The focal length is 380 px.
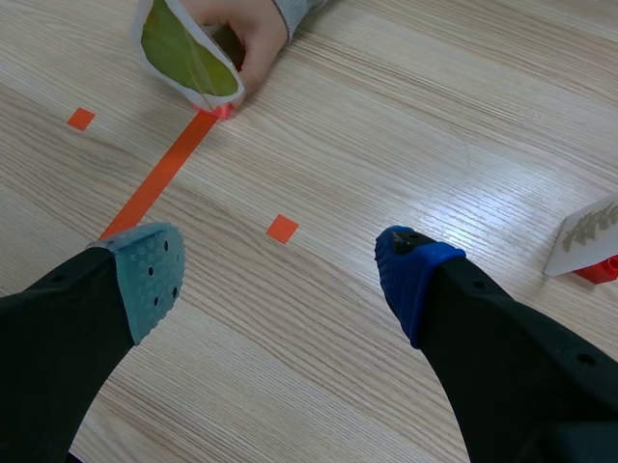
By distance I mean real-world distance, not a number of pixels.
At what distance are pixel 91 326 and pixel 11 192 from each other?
31.7 centimetres

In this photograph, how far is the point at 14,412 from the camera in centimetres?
6.9

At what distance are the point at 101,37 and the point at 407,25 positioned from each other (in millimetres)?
312

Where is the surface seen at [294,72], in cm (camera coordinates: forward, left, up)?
(36.3, 2.0, 15.1)

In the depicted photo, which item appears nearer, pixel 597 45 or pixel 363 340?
pixel 363 340

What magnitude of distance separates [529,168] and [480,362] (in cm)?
29.4

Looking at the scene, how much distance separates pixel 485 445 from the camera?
0.276 feet

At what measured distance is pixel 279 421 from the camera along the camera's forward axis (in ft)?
0.861

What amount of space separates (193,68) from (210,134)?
0.226ft

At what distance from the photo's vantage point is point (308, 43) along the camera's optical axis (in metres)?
0.375

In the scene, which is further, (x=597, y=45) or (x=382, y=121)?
(x=597, y=45)

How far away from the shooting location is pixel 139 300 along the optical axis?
11.1 cm

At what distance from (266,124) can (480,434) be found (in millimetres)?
305

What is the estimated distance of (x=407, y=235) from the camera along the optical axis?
4.64 inches

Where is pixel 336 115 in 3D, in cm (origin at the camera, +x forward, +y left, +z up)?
(34.6, -2.0, 10.5)

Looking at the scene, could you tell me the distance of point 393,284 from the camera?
12.0cm

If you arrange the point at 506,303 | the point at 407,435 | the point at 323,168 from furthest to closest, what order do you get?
1. the point at 323,168
2. the point at 407,435
3. the point at 506,303

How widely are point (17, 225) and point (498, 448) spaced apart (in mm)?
374

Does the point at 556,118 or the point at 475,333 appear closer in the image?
the point at 475,333

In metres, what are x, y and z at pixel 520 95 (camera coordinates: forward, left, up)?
(0.350, -0.193, 0.125)

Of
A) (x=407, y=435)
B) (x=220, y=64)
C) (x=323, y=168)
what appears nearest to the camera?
(x=407, y=435)

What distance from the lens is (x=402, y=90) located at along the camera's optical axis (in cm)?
35.4

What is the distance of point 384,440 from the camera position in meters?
0.258
